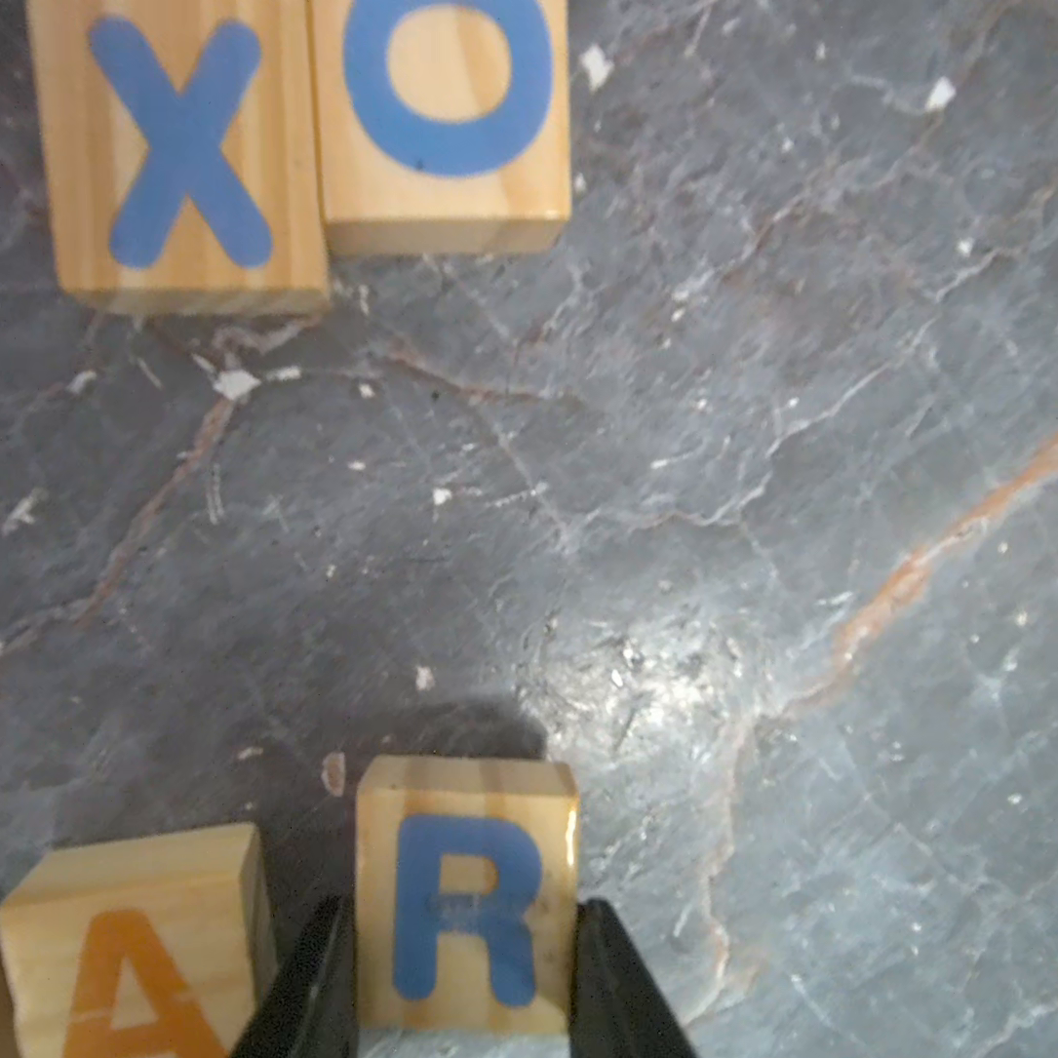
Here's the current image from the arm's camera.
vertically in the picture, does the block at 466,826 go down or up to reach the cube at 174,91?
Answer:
Up.
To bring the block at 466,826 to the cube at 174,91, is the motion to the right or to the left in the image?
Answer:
Left.
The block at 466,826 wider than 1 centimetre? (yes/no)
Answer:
Yes.
